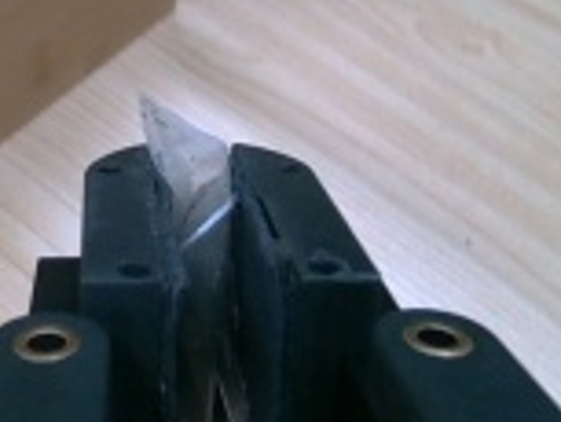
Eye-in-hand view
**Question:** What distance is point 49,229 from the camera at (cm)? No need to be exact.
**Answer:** 26 cm.

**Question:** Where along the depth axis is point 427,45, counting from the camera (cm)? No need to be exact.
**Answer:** 33 cm.

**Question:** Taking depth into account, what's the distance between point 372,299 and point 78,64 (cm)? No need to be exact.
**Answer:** 23 cm.

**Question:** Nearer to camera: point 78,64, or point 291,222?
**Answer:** Point 291,222.

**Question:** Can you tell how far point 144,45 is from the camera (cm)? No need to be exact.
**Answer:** 31 cm.

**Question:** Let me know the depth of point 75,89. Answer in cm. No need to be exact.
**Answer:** 29 cm.

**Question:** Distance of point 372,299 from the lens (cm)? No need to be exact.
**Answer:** 8 cm.

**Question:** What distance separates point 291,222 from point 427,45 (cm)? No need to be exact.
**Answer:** 26 cm.

